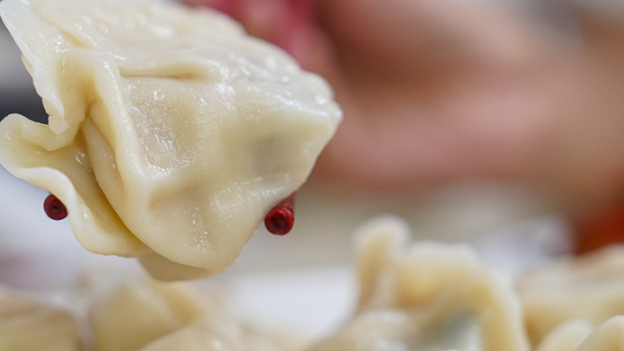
A gripper closing on the pleated dumpling wrapper seen at (160, 127) needs an opening of about five centimetres.
The pleated dumpling wrapper seen at (160, 127) lies at roughly twenty-two centimetres from the camera.
